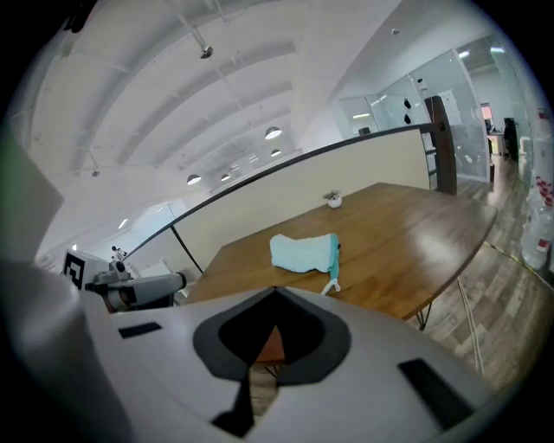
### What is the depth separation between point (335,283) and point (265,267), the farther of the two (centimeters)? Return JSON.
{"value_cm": 15.7}

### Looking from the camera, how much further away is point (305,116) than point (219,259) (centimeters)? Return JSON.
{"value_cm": 269.7}

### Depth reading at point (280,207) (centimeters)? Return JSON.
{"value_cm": 67.8}

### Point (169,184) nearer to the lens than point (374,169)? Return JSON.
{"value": false}

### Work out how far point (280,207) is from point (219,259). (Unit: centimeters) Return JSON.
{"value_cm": 40.2}

